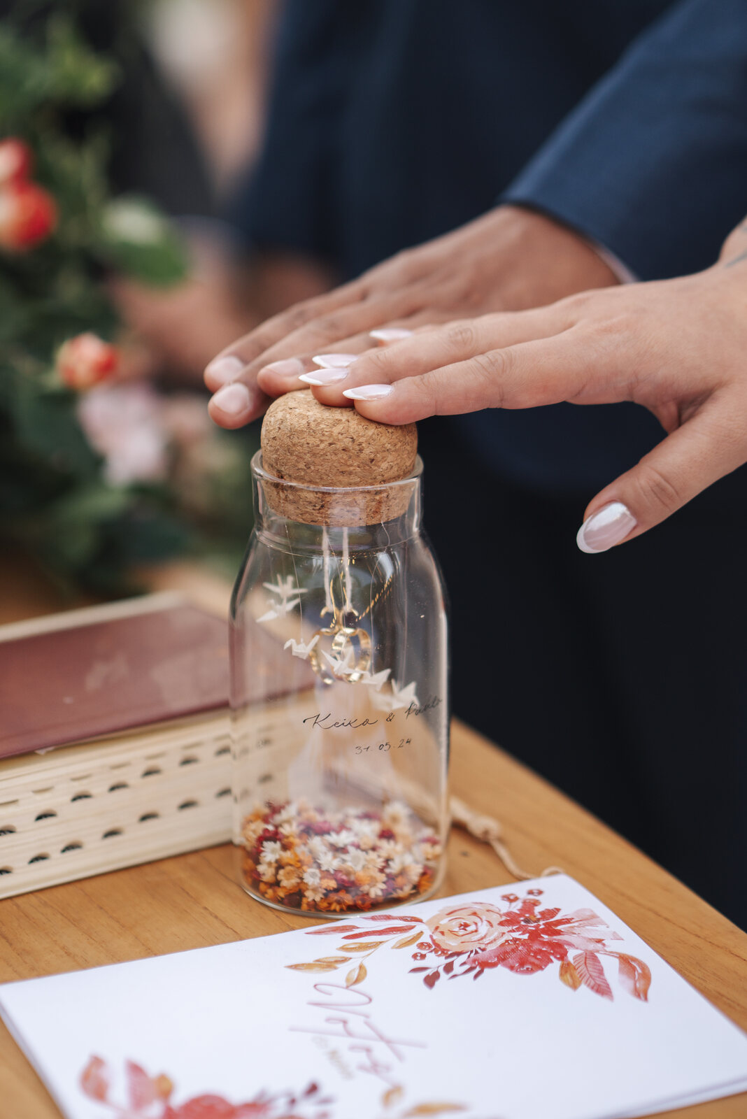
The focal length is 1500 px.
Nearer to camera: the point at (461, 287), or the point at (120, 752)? the point at (120, 752)
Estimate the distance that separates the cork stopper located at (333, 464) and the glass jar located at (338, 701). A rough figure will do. 0.12 meters
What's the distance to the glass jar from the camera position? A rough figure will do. 0.64 meters
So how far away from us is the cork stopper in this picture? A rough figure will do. 0.56 meters
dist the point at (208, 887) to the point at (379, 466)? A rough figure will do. 0.19 meters
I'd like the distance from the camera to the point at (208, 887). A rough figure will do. 0.61 meters
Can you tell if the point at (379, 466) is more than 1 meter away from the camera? nope
